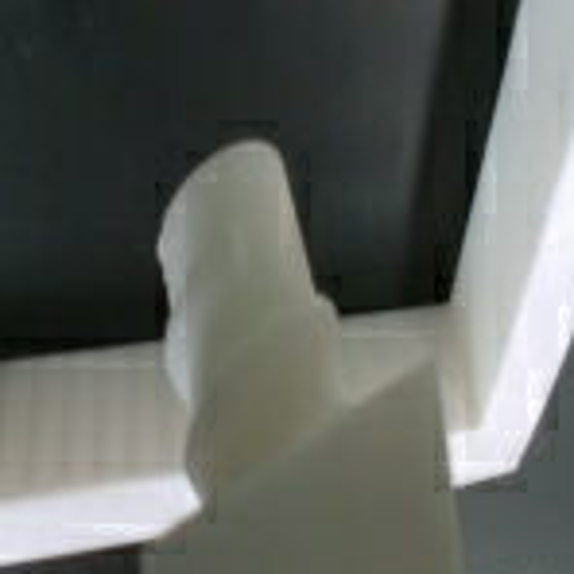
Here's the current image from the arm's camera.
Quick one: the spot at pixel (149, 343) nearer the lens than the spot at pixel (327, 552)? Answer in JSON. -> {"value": false}
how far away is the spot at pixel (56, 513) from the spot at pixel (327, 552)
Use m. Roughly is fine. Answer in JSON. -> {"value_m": 0.13}
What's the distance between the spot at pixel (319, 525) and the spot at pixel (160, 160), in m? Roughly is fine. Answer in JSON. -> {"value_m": 0.11}
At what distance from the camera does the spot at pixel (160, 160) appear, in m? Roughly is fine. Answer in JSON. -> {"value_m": 0.17}
